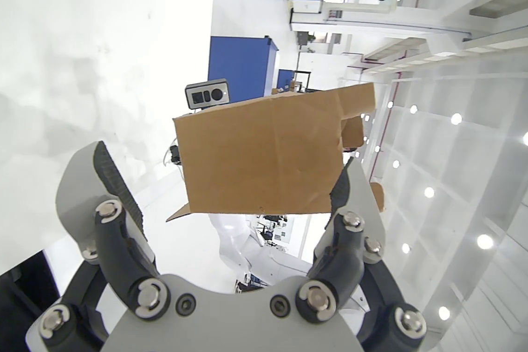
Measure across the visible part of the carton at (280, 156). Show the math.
True span ≈ 8.1 cm
Edge pixels: (273, 96), (287, 214)
Span in the image = sqrt((287 - 273)^2 + (214 - 96)^2) = 119 px
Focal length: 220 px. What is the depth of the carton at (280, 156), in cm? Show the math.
Depth = focal length * true span / span in the image = 220 * 8.1 / 119 = 15.0 cm
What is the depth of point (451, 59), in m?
4.88
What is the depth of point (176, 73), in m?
0.55
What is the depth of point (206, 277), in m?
3.58
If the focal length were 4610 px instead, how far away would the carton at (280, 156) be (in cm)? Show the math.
Depth = focal length * true span / span in the image = 4610 * 8.1 / 119 = 313.8 cm
